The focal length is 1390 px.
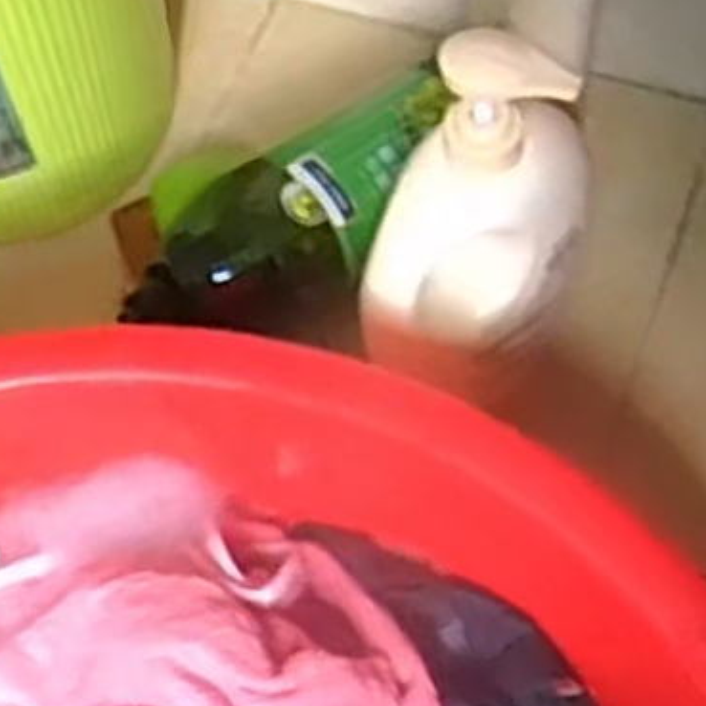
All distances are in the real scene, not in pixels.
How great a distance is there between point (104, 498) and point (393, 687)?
0.153m

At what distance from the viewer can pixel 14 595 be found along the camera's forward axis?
0.617 meters

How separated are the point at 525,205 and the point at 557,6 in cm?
13.5

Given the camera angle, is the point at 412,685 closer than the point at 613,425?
Yes

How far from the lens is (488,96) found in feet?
1.895

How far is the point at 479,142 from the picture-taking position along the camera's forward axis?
1.987ft

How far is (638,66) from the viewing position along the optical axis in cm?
86.2

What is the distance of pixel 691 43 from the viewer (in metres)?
0.831

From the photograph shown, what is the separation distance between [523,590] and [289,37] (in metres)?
0.450

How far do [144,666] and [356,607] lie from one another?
0.308 ft

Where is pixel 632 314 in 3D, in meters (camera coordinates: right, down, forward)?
(0.157, -0.022, 0.795)

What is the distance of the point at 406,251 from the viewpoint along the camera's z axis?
640 millimetres

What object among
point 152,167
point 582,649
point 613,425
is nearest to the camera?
point 582,649

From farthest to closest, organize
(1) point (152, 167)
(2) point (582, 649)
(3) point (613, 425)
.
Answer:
(1) point (152, 167), (3) point (613, 425), (2) point (582, 649)

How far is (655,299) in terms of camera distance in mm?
801

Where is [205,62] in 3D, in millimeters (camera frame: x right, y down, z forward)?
(-97, -191, 904)

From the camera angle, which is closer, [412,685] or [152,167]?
[412,685]

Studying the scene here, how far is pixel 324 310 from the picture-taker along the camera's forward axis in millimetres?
735

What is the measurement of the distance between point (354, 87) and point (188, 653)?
17.27 inches

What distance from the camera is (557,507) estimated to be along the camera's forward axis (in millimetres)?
548

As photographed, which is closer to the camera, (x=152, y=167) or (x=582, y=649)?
(x=582, y=649)

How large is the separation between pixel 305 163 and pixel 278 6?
0.234 m

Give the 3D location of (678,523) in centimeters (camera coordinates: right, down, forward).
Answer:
(16.9, 8.8, 74.4)
